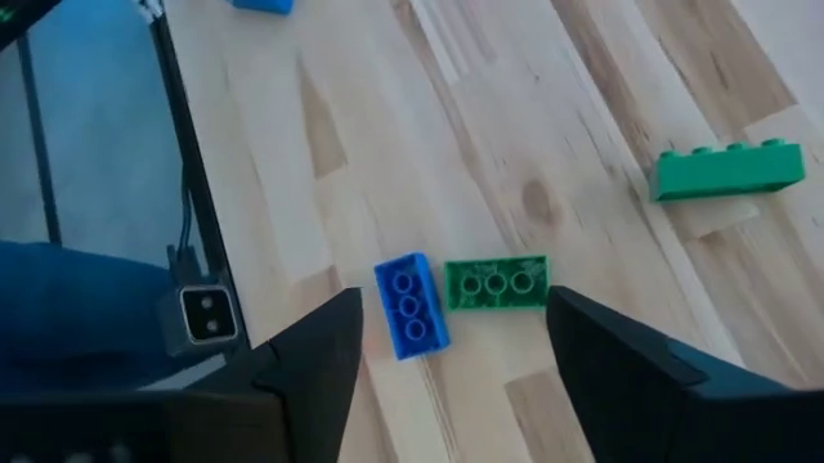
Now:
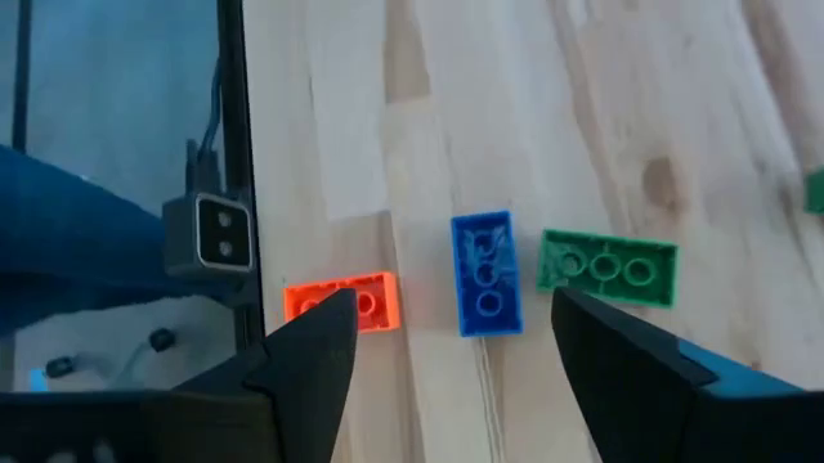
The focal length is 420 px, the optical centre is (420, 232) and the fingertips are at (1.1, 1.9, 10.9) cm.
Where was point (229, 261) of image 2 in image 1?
[218, 334]
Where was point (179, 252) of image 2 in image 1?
[175, 338]
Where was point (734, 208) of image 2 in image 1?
[596, 210]
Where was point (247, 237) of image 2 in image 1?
[230, 310]
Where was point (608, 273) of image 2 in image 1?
[499, 287]
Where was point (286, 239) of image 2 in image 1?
[261, 305]
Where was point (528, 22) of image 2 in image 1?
[412, 88]
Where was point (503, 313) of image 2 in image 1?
[427, 336]
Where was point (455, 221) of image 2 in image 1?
[376, 269]
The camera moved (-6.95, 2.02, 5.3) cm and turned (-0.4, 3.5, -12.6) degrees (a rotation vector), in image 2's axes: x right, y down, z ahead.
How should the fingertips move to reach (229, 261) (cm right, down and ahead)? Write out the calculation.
Match in image 1: (218, 334)
Lens distortion: small
With the camera's turn undone = (218, 334) rotated by (0.4, -3.5, 12.6) degrees = (168, 283)
Shift in x = 168 - 229 = -61 px
Pixels from centre = 168 - 420 = -252 px
Depth = (focal length × move right - pixels from centre × move ahead) / shift = (420 × (-6.95) - (-252) × 5.3) / (-61) = (-2919 - (-1335.6)) / (-61) = -1583.4 / (-61) = 26.0 cm
Right of the camera = (x - centre x) × depth / focal length = (229 - 420) × 26.0 / 420 = -11.8 cm
Down from the camera = (y - centre y) × depth / focal length = (261 - 232) × 26.0 / 420 = 1.8 cm
Offset = (right, down, depth) - fingertips = (-11.8, 1.8, 26.0) - (1.1, 1.9, 10.9) = (-12.9, -0.1, 15.1) cm
Between the fingers? no
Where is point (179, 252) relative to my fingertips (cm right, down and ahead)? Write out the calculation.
Match in image 1: (175, 338)
Lens distortion: small
With the camera's turn undone = (175, 338) rotated by (0.4, -3.5, 12.6) degrees = (122, 278)
Shift in x = 122 - 179 = -57 px
Pixels from centre = 122 - 420 = -298 px
Depth = (focal length × move right - pixels from centre × move ahead) / shift = (420 × (-6.95) - (-298) × 5.3) / (-57) = (-2919 - (-1579.4)) / (-57) = -1339.6 / (-57) = 23.5 cm
Right of the camera = (x - centre x) × depth / focal length = (179 - 420) × 23.5 / 420 = -13.5 cm
Down from the camera = (y - centre y) × depth / focal length = (252 - 232) × 23.5 / 420 = 1.1 cm
Offset = (right, down, depth) - fingertips = (-13.5, 1.1, 23.5) - (1.1, 1.9, 10.9) = (-14.6, -0.8, 12.6) cm
Between the fingers? no
